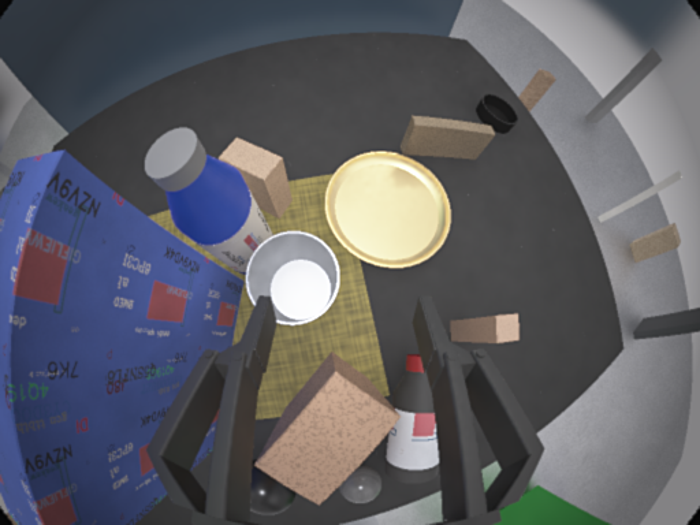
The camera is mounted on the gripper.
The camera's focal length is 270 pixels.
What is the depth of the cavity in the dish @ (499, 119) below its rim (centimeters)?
2.2

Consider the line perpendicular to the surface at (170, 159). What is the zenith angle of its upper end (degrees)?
0

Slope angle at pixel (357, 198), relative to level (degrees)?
0

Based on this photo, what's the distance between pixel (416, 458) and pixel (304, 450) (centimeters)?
11.8

